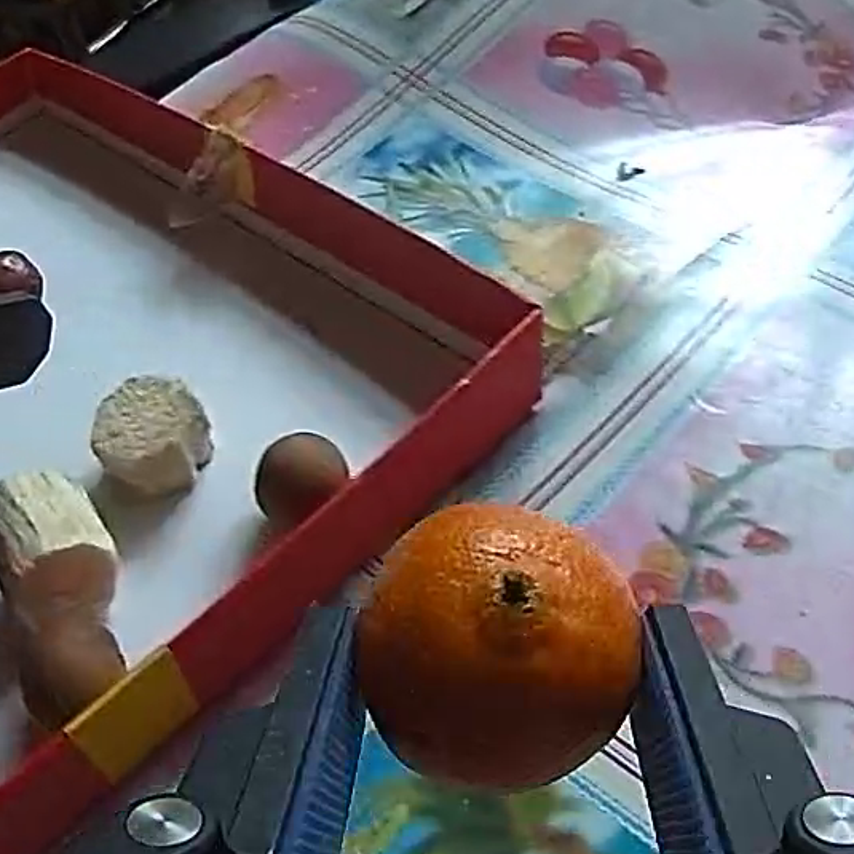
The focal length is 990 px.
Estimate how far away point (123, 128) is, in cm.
32.4
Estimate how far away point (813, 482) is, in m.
0.220
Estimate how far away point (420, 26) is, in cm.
35.2
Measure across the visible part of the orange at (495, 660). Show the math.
True span ≈ 3.3 cm
Opposite edges: (463, 784), (535, 513)
Span in pixels = sqrt((535 - 463)^2 + (784 - 513)^2) = 280 px
